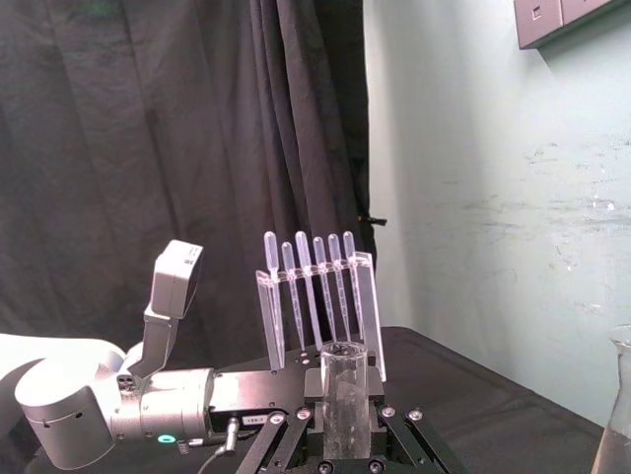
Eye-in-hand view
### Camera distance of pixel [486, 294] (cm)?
95.8 centimeters

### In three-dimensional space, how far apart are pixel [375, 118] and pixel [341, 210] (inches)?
20.5 inches

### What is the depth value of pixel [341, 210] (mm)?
965 millimeters

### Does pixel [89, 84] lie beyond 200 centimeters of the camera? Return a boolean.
false

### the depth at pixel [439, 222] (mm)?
1091 millimeters

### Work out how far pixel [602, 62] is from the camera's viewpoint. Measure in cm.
60.6 centimeters

